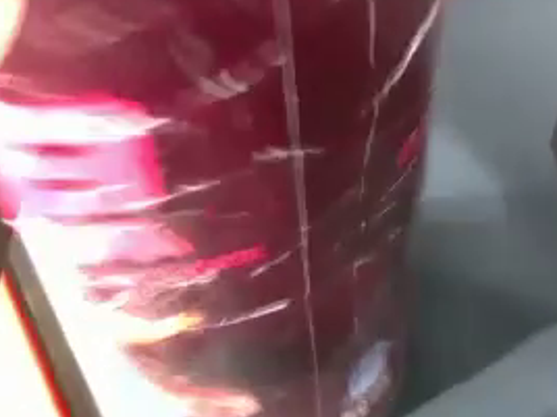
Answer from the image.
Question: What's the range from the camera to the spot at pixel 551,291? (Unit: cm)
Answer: 19.4

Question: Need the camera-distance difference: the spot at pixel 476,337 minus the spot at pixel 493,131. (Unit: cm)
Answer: -3.5

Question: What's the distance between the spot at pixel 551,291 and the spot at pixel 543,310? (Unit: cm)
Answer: 0.6

